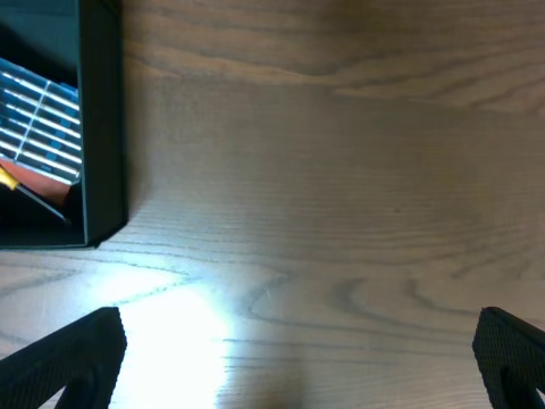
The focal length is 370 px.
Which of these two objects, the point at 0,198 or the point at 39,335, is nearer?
the point at 0,198

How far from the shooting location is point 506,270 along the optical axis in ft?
1.268

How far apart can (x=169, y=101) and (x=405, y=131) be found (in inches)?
8.82

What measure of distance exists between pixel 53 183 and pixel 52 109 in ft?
0.207

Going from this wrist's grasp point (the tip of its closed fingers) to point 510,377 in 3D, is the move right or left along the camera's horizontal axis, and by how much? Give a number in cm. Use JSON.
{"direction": "right", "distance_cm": 4.6}

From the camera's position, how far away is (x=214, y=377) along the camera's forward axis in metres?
0.371

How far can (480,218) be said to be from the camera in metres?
0.375

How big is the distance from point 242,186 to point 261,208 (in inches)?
1.08

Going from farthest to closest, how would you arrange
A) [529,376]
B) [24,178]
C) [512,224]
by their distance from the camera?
1. [512,224]
2. [24,178]
3. [529,376]

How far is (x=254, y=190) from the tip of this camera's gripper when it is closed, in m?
0.260

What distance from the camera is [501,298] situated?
39.0cm

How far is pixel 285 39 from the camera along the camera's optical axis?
0.333m

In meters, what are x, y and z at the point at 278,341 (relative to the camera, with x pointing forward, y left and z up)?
(0.372, -0.007, -0.138)

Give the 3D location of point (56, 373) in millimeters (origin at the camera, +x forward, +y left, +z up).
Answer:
(75, 42, -33)

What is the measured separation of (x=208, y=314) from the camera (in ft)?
1.185

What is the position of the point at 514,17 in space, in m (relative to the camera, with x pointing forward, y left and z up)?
(0.349, -0.243, 0.187)

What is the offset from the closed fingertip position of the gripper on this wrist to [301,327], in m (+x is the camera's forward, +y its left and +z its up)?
(0.277, -0.024, -0.090)

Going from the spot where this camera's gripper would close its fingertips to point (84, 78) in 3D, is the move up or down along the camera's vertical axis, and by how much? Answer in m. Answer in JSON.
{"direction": "up", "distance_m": 0.119}

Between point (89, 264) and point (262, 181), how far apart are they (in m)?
0.175

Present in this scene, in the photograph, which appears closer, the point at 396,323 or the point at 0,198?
the point at 0,198

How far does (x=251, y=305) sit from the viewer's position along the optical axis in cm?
36.4

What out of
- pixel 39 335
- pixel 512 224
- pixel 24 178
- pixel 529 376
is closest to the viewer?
pixel 529 376

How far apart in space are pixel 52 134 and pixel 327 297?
0.927 feet

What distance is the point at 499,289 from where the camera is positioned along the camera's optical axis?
0.388m

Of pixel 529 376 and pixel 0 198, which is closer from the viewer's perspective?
pixel 529 376

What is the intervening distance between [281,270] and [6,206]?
247 mm

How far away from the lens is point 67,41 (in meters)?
0.315
